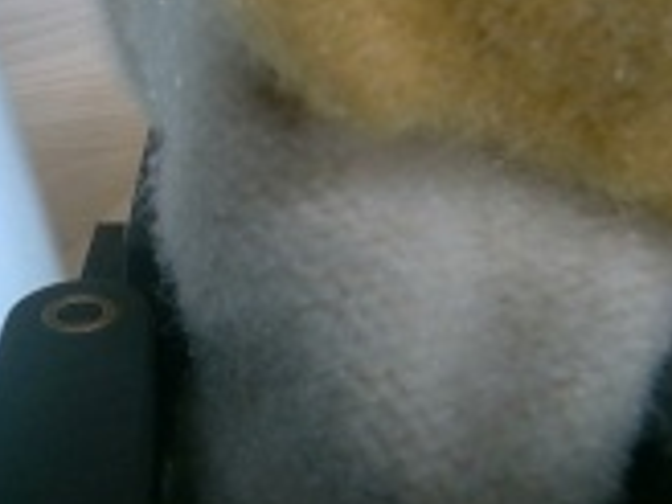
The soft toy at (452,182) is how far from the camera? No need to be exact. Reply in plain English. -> Approximately 6 cm.
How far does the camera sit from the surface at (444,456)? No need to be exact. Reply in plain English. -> Around 6 cm.
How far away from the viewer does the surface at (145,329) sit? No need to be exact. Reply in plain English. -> Close to 8 cm.
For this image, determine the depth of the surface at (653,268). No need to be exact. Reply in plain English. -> About 6 cm from the camera.
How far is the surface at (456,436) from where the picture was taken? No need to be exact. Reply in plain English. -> The surface at (456,436) sits about 6 cm away.
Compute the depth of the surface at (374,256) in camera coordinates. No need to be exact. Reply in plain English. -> Looks like 6 cm.
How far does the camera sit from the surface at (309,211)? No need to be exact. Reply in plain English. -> It's 6 cm away.
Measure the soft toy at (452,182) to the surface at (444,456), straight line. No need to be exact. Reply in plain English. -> That's roughly 2 cm.
